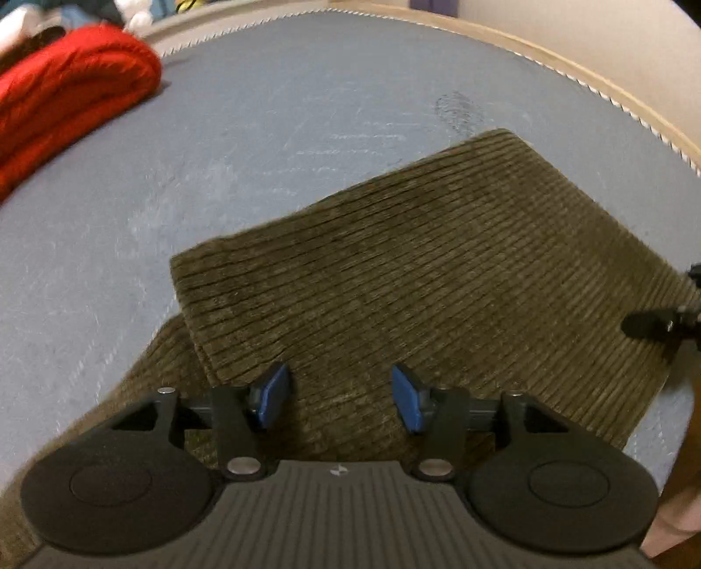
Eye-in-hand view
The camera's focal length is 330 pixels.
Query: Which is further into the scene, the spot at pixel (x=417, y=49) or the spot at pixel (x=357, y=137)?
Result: spot at pixel (x=417, y=49)
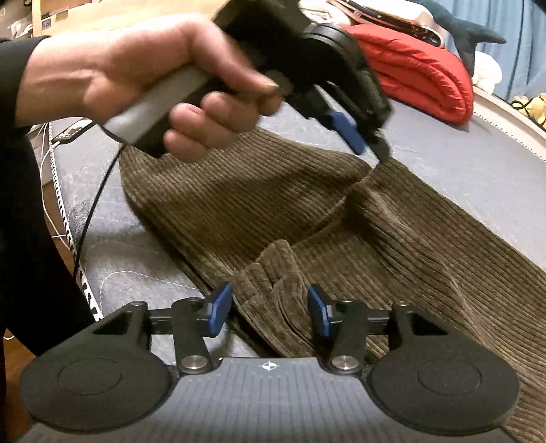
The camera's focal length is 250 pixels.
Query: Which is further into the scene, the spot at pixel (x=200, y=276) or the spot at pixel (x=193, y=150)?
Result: spot at pixel (x=200, y=276)
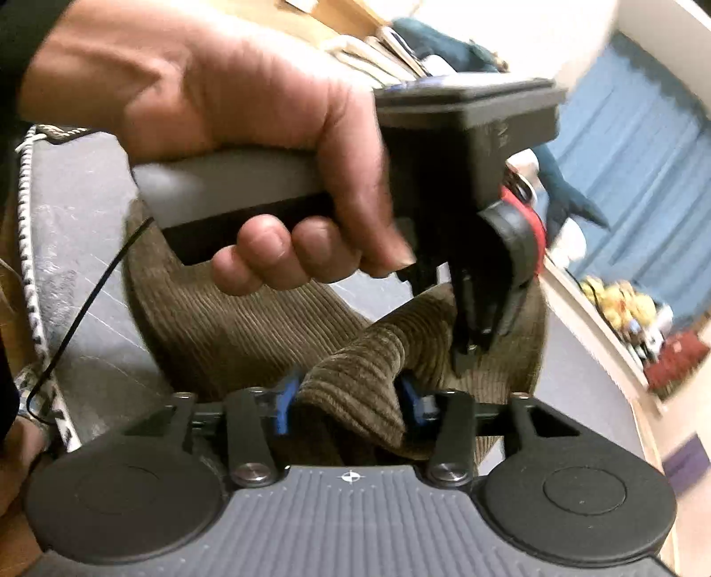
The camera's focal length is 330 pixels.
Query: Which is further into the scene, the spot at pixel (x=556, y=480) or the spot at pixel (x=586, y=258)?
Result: spot at pixel (x=586, y=258)
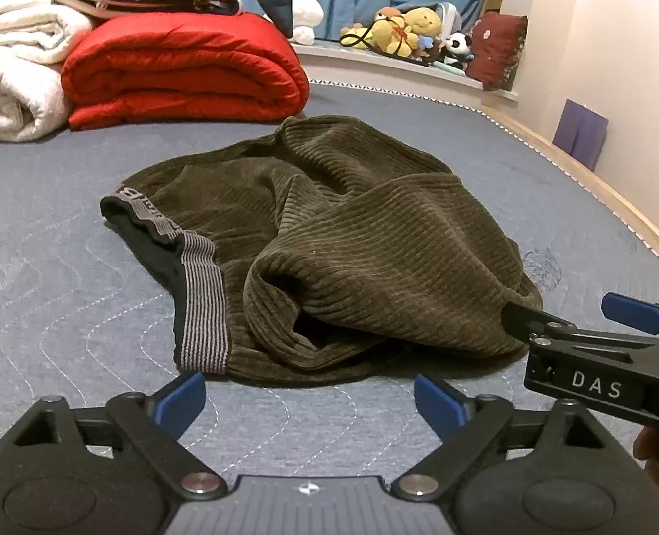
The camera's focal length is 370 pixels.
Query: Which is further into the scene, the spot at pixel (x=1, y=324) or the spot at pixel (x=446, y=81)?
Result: spot at pixel (x=446, y=81)
